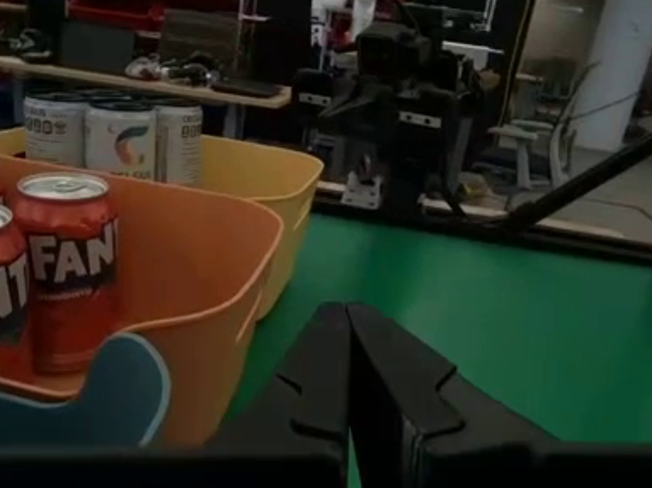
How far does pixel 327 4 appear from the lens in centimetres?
271.4

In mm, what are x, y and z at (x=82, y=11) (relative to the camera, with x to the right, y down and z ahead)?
(-1607, -1539, 3489)

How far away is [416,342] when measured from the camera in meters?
0.087

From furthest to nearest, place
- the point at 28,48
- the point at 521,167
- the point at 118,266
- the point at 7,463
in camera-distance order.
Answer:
the point at 521,167
the point at 28,48
the point at 118,266
the point at 7,463

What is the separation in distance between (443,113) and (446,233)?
0.802 ft

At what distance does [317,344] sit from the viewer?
85 millimetres

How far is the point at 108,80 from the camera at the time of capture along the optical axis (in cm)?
245.1

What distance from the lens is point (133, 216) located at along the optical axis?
391 mm

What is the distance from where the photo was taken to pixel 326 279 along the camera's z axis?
1.870 ft

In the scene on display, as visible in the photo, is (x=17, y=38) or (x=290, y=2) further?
(x=290, y=2)

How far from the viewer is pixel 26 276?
0.297 metres

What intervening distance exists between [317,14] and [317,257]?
8.034 ft

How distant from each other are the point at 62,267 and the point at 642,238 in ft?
2.581

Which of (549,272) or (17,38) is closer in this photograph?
(549,272)

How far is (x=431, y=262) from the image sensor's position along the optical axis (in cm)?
65.4

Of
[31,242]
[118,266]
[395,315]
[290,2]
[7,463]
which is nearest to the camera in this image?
[7,463]

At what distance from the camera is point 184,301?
40.3 centimetres

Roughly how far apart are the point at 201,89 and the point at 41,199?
2329 mm

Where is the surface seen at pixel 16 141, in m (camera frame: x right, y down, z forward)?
(-0.277, -0.091, 0.471)

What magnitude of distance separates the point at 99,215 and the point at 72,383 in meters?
0.110

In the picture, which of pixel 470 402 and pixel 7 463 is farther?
pixel 470 402

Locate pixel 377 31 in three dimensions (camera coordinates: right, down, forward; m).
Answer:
(0.053, -0.224, 0.580)

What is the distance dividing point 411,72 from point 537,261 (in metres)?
0.294
